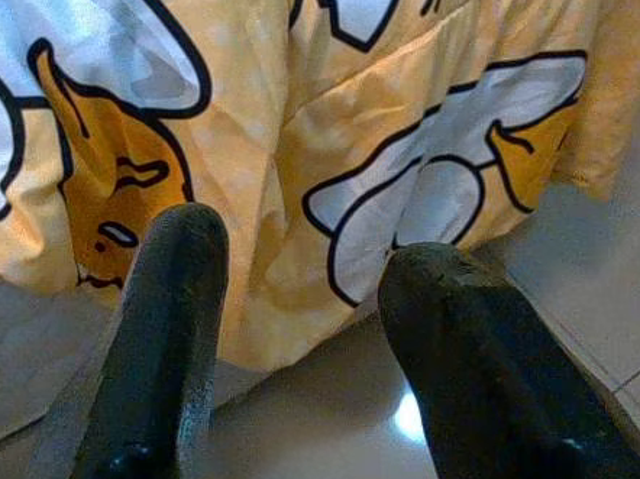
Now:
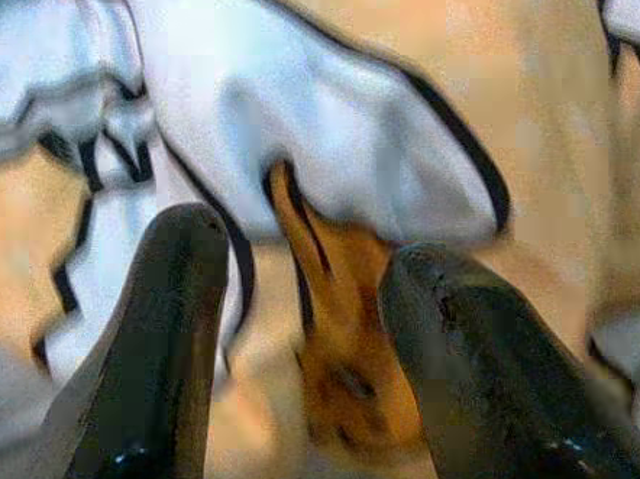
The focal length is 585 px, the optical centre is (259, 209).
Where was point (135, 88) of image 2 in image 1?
out of view
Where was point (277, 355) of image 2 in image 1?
[43, 187]
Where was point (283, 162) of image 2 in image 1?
[45, 49]
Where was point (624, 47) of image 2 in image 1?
out of view
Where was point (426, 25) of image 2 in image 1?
out of view
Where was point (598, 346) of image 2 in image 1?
[309, 208]
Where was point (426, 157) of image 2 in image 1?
[151, 47]
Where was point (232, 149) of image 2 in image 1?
[3, 36]
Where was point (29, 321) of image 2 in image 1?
out of view
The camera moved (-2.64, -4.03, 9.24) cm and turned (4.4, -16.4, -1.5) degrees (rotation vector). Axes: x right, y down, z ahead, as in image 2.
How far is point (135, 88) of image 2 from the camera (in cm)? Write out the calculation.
In image 1: out of view, so can't triangulate
Depth by eye ≈ 26.1 cm
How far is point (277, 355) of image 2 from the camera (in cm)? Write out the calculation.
In image 1: (43, 187)
Lens distortion: small
Without the rotation = (43, 187) rotated by (-4.4, 16.4, 1.5) degrees = (220, 229)
Parallax in y = 229 - 355 = -126 px
Pixels from centre = 229 - 209 = 20 px
Depth = (focal length · move down - pixels from centre · move ahead) / parallax = (585 · (-4.03) - 20 · 9.24) / (-126) = (-2357.55 - 184.8) / (-126) = -2542.35 / (-126) = 20.2 cm
